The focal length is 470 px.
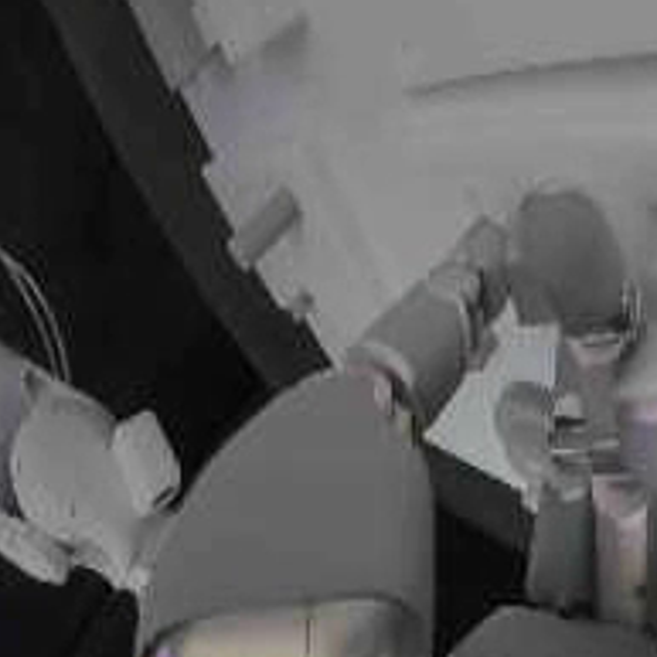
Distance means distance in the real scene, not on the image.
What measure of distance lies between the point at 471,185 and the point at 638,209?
5.8cm

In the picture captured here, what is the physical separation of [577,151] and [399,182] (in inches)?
3.46

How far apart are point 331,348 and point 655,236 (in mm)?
304

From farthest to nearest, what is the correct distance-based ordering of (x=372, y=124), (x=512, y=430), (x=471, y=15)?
(x=512, y=430) > (x=372, y=124) > (x=471, y=15)

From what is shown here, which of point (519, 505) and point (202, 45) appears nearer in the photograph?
point (202, 45)

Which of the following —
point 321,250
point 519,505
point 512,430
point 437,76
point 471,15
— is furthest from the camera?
point 519,505

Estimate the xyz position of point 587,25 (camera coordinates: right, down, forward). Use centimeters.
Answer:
(5.3, -5.7, 8.4)

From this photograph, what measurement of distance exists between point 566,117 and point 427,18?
0.152 feet

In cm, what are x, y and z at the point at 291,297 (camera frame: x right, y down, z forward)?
(-2.5, -1.6, 32.0)

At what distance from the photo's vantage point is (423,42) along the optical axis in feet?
0.417

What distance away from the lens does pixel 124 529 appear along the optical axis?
12.09 inches

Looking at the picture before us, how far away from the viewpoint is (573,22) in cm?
8.7

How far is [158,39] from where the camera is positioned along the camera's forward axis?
215 mm

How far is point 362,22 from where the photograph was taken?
0.151 meters

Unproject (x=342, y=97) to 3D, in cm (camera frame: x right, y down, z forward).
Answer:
(0.2, -7.5, 18.4)

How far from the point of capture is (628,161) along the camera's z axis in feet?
0.304

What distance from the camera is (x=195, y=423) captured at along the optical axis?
1.548m

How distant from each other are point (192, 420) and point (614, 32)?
1.587 meters

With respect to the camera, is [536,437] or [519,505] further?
[519,505]

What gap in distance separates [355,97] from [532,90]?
0.261 ft

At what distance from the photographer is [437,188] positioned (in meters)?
0.166

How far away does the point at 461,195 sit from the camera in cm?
15.2

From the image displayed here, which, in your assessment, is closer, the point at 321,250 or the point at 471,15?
the point at 471,15
